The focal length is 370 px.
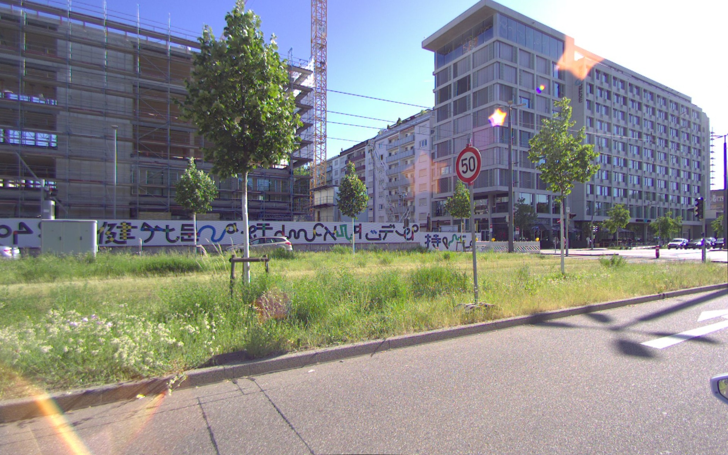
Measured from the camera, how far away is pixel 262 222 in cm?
3397

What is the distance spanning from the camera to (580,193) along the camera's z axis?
63.9 metres

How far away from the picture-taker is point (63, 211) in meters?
33.5

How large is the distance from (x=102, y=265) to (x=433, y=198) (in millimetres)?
64815

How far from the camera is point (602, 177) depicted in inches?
2659

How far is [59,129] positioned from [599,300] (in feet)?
140

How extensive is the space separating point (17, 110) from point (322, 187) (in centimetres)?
3531

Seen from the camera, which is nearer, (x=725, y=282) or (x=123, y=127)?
(x=725, y=282)

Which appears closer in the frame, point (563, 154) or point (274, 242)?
point (563, 154)

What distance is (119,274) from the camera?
13.2m

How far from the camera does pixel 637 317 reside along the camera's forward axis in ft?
21.5

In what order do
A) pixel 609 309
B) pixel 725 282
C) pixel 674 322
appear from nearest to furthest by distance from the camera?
pixel 674 322 < pixel 609 309 < pixel 725 282

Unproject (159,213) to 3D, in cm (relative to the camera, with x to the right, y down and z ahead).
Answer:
(-1805, -141, 3247)

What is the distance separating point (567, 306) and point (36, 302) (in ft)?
33.4

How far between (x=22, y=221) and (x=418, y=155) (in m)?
64.7

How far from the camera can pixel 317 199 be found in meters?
60.4

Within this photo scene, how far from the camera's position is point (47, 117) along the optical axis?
32.3 metres

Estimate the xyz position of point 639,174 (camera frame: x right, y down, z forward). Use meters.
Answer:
(54.29, -10.65, 74.42)

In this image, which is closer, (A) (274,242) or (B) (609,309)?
(B) (609,309)

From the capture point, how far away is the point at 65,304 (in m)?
7.38

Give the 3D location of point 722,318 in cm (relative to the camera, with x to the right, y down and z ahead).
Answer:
(624, 148, 655)

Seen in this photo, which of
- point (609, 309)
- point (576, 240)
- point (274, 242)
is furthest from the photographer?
point (576, 240)

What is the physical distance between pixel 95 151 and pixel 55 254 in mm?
20428
